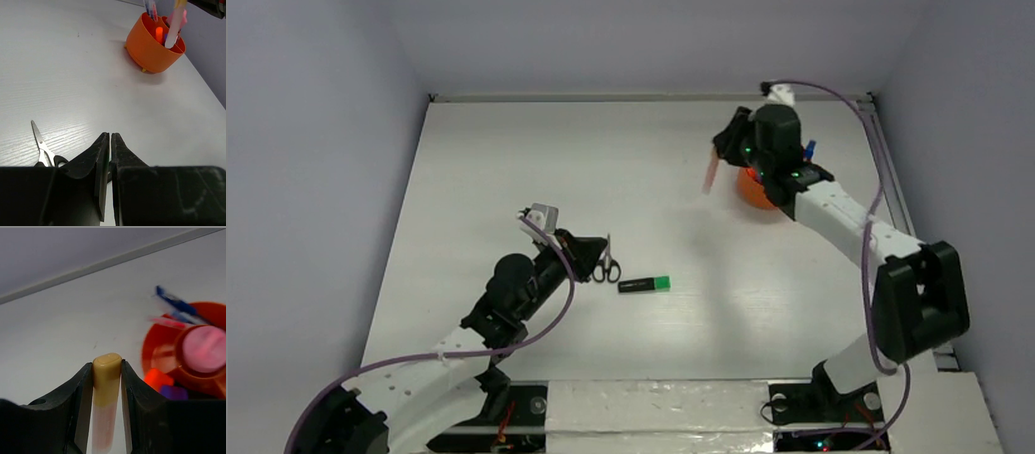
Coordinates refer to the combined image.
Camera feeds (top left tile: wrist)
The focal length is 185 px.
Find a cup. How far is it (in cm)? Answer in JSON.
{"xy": [151, 47], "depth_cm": 43.3}
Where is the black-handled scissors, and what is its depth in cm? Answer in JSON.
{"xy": [41, 147], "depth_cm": 26.5}
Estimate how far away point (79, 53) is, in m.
0.413
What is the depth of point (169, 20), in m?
0.424
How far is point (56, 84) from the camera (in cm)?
33.8
